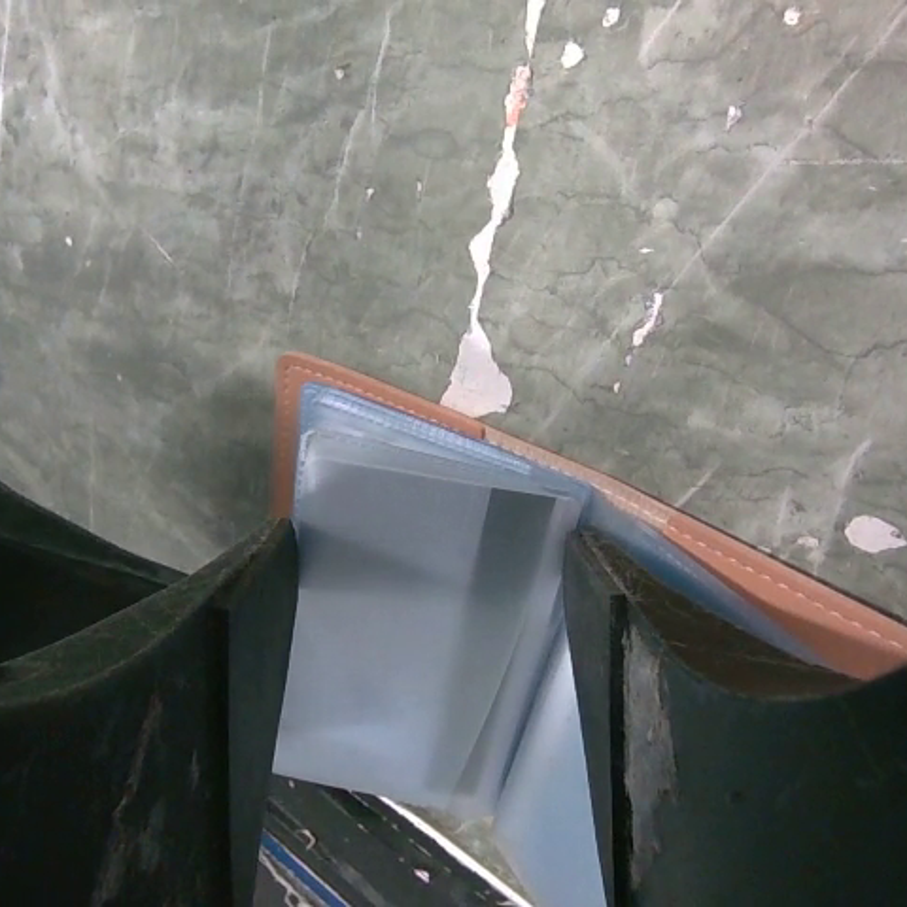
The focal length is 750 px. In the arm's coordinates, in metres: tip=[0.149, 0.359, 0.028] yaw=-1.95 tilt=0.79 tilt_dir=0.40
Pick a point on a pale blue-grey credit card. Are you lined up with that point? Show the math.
Pale blue-grey credit card: pixel (414, 624)
Where the gripper would land if lowered straight down: (452, 530)
Offset right in the picture ≈ -0.007 m
Offset up in the picture ≈ -0.022 m
Picture right, in the arm's axes = (cos(yaw), sin(yaw)) = (cos(-1.95), sin(-1.95)) = (-0.370, -0.929)
Picture up, in the arm's axes = (-sin(yaw), cos(yaw)) = (0.929, -0.370)
Move = offset right × picture right + offset up × picture up = -0.007 × (-0.370, -0.929) + (-0.022) × (0.929, -0.370) = (-0.018, 0.015) m
Target = tip + move = (0.149, 0.359) + (-0.018, 0.015) = (0.131, 0.374) m
Length of the move = √((-0.018)² + 0.015²) = 0.023 m
Lined up (within 0.02 m)? 0.023 ≥ 0.02, so no
